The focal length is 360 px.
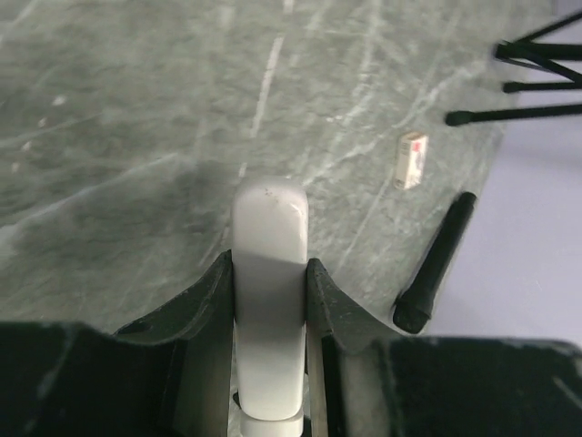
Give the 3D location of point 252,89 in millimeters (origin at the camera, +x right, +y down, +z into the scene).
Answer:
(-21, -74, 200)

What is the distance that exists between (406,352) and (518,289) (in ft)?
2.497

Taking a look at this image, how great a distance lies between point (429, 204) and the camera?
474mm

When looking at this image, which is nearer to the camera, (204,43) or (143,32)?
(143,32)

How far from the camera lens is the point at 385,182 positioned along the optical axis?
0.357 m

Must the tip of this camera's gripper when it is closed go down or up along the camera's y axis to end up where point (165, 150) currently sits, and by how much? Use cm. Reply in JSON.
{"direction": "up", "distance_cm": 5.2}

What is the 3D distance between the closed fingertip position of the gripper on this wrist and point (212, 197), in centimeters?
7.4

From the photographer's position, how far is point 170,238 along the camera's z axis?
19.3 cm

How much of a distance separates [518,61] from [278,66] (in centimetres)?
39.9

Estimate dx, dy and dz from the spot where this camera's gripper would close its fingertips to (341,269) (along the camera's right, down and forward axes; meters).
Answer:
(0.057, 0.031, 0.201)

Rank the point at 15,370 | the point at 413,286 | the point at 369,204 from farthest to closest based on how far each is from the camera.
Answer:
the point at 413,286 → the point at 369,204 → the point at 15,370

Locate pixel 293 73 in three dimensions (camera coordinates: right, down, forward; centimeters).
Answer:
(0.2, -9.0, 21.8)

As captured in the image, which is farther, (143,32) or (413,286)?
(413,286)

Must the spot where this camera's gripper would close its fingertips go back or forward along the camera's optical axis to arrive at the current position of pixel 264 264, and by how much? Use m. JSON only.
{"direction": "back", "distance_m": 0.022}

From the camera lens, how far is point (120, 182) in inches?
6.40

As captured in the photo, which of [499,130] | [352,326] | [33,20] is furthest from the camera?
[499,130]

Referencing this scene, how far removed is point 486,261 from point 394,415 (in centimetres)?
76.4

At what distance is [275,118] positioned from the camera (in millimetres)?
220

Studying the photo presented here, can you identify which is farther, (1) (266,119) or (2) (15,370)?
(1) (266,119)

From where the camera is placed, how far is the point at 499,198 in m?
0.684

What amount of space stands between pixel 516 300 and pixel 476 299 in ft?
0.224

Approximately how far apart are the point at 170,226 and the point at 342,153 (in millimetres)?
153

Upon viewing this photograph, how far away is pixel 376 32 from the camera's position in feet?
0.872

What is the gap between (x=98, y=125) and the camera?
0.485ft

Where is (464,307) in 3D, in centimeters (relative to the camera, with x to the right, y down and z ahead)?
(35.3, 17.5, 71.5)

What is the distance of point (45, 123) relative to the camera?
13.4 cm

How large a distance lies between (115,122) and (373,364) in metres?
0.153
